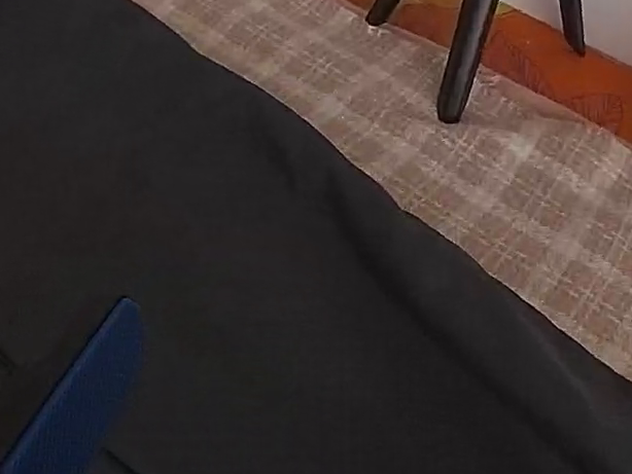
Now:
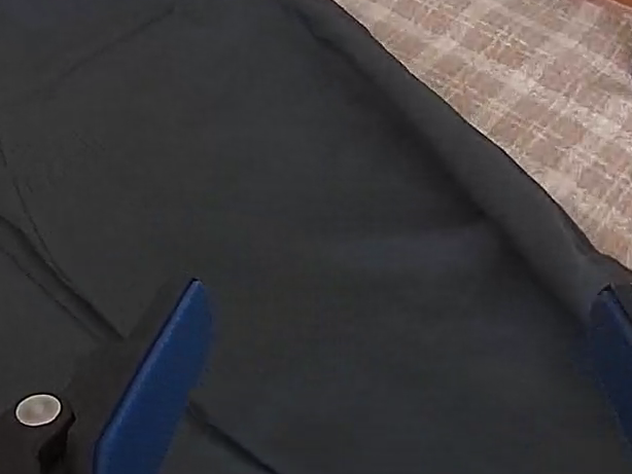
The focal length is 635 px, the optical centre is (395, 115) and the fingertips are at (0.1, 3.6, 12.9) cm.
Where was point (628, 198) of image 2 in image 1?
[418, 211]
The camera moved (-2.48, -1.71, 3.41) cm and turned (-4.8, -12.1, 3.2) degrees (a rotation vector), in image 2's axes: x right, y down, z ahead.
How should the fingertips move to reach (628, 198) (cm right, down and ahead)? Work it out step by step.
Match in image 1: (418, 211)
Lens distortion: too large to triangulate
Depth: about 26.2 cm
Right of the camera: about 10.2 cm
Down from the camera: about 3.7 cm
From the fingertips = (right, down, depth) - fingertips = (10.2, 3.7, 26.2) - (0.1, 3.6, 12.9) = (10.1, 0.1, 13.3) cm
Between the fingers? no
